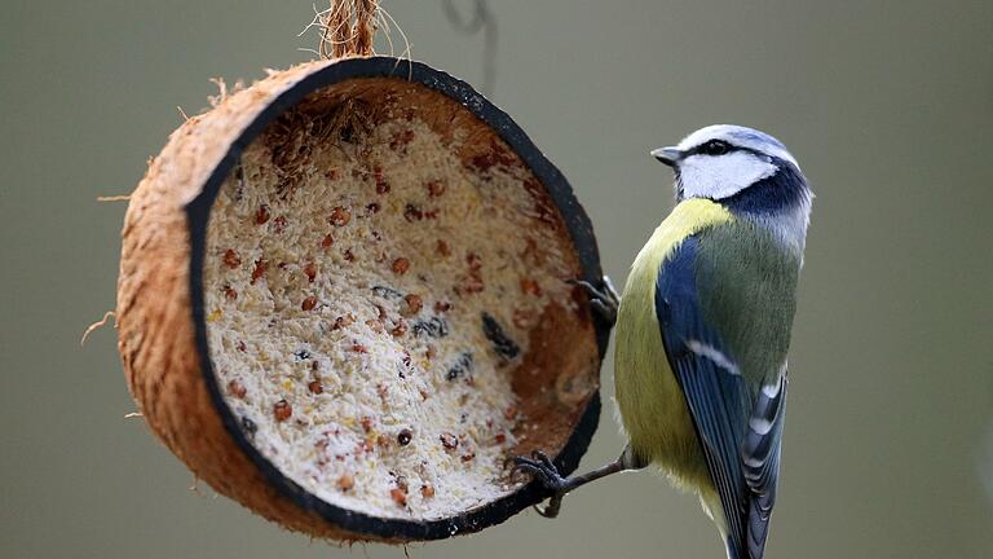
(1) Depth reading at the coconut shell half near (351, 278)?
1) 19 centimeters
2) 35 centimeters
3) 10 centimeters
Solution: 2
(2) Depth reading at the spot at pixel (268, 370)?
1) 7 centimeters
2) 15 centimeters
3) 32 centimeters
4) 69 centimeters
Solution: 3
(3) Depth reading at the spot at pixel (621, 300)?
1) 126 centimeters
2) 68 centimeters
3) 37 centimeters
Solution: 3
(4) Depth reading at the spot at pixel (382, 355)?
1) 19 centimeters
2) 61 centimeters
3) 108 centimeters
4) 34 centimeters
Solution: 4
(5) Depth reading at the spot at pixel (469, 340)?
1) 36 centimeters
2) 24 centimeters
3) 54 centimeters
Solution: 1
